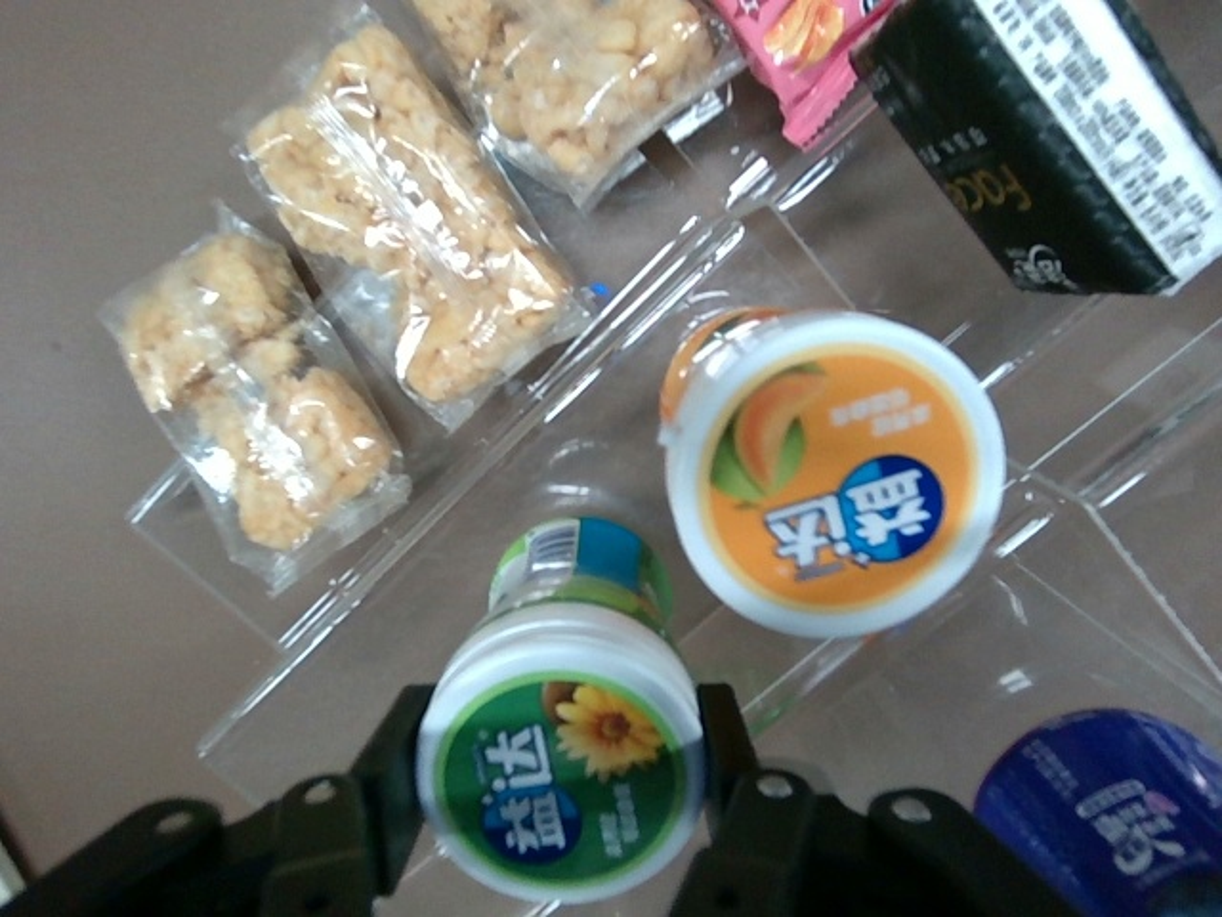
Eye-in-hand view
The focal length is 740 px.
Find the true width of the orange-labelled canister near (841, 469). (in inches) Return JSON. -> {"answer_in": 2.2}
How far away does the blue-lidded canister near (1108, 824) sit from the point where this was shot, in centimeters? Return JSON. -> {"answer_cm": 12.7}
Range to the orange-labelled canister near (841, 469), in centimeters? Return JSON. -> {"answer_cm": 12.0}
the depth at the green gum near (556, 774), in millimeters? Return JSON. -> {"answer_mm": 129}
